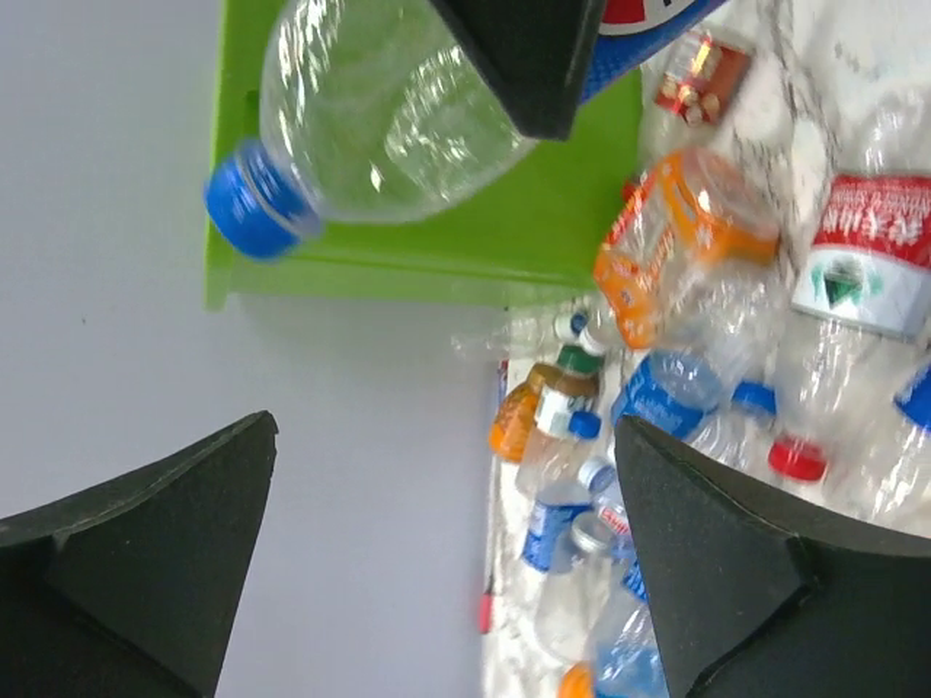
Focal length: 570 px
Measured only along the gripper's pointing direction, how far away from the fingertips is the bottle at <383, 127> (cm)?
5.3 cm.
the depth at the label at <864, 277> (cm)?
It's roughly 30.7 cm from the lens.
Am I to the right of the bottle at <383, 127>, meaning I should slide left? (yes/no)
Yes
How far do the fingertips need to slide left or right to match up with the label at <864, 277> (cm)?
From here, 22.1 cm right.
